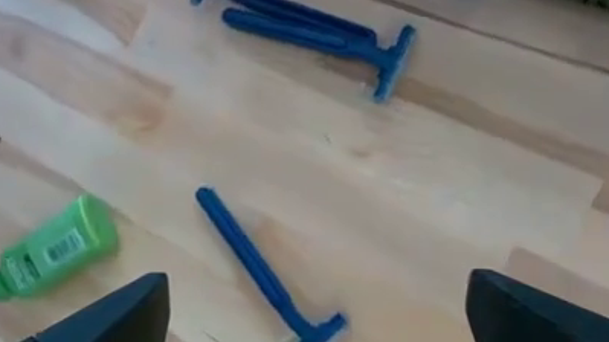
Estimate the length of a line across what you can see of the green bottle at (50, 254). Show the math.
True span ≈ 3.5 cm
Edge pixels: (36, 231), (64, 278)
Span in the image = √((64 − 36)² + (278 − 231)²) = 55 px
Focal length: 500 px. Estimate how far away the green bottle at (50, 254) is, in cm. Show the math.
Depth = focal length × true span ÷ span in the image = 500 × 3.5 ÷ 55 = 31.8 cm
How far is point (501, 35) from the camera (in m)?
0.246
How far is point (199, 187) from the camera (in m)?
0.302
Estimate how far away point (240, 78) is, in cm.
29.8
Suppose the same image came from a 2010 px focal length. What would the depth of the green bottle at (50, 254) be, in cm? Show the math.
Depth = focal length × true span ÷ span in the image = 2010 × 3.5 ÷ 55 = 127.9 cm
